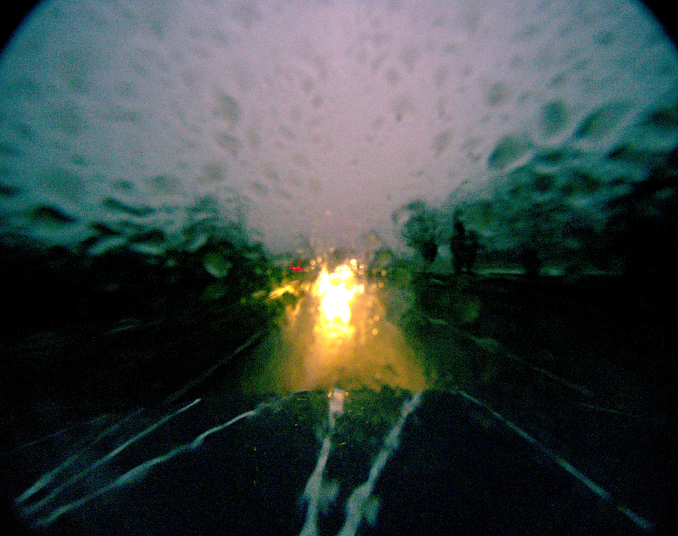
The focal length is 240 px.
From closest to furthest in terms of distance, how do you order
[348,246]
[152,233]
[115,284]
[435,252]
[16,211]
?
[115,284], [16,211], [152,233], [435,252], [348,246]

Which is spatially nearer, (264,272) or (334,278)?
(334,278)

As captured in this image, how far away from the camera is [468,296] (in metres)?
11.5

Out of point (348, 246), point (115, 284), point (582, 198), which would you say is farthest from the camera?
point (348, 246)

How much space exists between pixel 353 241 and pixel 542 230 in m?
44.2

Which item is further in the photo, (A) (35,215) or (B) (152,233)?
(B) (152,233)

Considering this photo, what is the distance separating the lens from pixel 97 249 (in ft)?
88.0

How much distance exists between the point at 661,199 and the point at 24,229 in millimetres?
45130

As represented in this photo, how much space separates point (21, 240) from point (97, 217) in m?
4.99

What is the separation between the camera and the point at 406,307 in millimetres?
9346

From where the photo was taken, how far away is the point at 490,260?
34.7 m

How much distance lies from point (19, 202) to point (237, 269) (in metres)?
15.9

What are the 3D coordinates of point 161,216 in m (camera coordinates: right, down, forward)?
(-19.39, -5.84, 25.87)

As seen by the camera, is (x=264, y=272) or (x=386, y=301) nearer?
(x=386, y=301)

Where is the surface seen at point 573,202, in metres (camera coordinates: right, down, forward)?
(9.42, -2.73, 9.63)

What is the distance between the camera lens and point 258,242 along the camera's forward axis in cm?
4432

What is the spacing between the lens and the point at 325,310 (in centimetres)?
926

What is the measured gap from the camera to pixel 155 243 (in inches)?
941

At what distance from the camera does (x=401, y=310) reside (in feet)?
28.7

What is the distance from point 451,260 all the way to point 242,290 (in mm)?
28724

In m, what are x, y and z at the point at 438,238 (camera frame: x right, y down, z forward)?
(15.95, -5.30, 38.62)

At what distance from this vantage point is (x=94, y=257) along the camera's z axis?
87.0 ft

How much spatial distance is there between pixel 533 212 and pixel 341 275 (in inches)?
565
